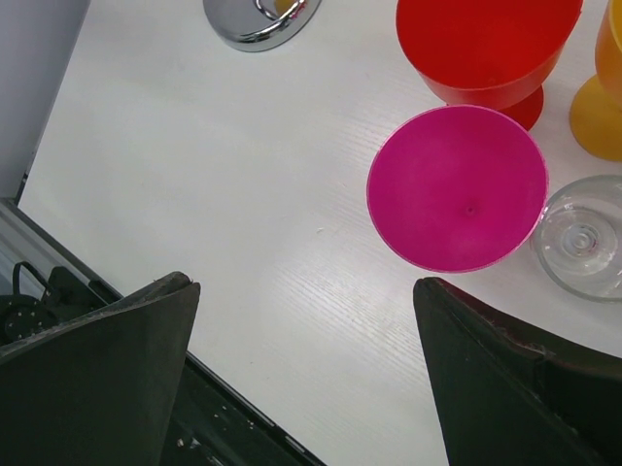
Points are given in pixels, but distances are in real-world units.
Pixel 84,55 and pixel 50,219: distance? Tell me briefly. roughly 9.2 in
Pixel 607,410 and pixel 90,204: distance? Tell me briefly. roughly 23.8 in
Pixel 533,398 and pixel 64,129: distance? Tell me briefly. roughly 26.2 in
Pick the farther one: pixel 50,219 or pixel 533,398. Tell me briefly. The more distant is pixel 50,219.
